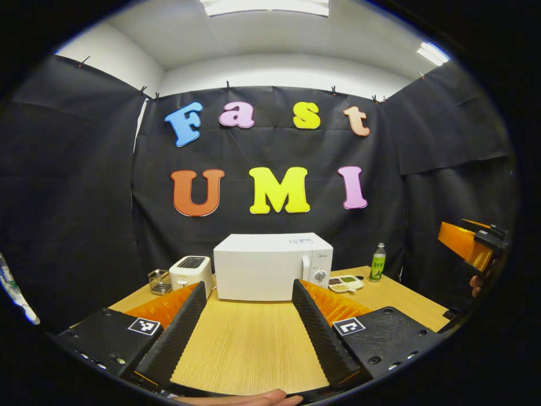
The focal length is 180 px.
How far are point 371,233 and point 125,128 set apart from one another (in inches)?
66.21

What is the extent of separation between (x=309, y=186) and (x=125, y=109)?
1.277 m

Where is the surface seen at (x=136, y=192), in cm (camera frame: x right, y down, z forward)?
(-79.1, -7.5, 85.3)

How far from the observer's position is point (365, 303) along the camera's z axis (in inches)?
19.34

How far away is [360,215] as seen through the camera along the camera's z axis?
99.8cm

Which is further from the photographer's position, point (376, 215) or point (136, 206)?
point (376, 215)

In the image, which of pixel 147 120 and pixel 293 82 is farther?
pixel 293 82

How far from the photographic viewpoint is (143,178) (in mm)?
866

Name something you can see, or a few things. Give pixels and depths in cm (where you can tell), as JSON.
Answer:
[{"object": "white microwave oven", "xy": [270, 266], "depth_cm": 55.1}, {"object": "small wire basket", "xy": [157, 281]}, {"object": "green bottle", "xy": [376, 263], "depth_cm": 64.8}, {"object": "wooden table", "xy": [243, 344]}, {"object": "divided white food tray", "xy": [344, 282], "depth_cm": 67.5}, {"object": "white toaster", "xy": [191, 272], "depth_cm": 50.8}]

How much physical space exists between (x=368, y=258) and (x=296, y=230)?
1.786ft

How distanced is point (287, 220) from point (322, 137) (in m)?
0.617

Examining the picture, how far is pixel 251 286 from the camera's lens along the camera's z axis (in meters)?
0.553

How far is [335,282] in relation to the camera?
0.693 metres

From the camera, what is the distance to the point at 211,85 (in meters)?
0.991

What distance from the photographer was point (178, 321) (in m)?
0.072

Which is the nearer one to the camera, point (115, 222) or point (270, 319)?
point (270, 319)

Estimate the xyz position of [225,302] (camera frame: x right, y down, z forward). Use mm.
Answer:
(-154, 407, 542)

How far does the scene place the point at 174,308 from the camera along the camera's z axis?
8.8cm
